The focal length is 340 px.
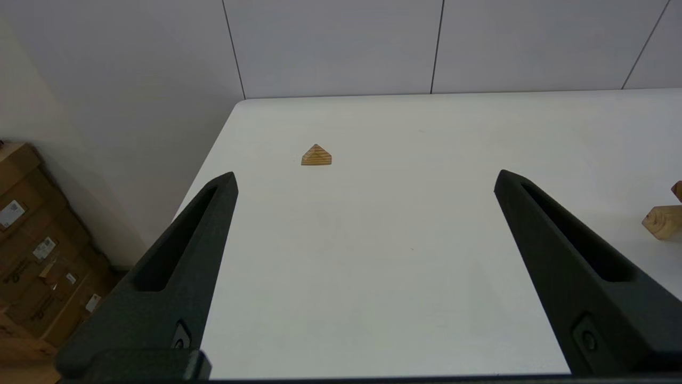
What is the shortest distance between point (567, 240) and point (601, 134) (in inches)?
25.95

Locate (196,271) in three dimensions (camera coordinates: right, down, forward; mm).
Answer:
(-36, 18, 81)

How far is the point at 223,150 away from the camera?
58.1 cm

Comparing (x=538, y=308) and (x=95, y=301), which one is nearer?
(x=538, y=308)

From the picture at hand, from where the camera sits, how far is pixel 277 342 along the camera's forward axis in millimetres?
328

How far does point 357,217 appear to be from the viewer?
45.4 centimetres

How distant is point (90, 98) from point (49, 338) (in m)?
0.734

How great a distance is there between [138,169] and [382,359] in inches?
32.35

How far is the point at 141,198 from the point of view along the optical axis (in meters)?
0.939

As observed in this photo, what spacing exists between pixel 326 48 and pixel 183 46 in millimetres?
279

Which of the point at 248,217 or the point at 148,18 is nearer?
the point at 248,217

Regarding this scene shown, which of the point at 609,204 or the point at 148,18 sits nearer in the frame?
the point at 609,204

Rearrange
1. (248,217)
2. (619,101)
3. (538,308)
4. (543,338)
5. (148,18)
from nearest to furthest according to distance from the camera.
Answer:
(543,338) → (538,308) → (248,217) → (148,18) → (619,101)

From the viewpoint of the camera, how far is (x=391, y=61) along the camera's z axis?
0.683 m

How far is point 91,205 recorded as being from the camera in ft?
3.424

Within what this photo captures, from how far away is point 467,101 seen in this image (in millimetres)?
698

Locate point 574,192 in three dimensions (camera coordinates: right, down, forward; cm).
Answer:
(32.4, -0.7, 48.3)

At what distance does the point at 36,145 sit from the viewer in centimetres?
90.1

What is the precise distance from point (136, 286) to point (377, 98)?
687 millimetres

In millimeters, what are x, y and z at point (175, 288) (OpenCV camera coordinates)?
(-36, 19, 71)

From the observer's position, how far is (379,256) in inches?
15.88

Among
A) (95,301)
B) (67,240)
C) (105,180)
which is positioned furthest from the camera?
(95,301)

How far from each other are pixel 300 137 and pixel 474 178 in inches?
11.70
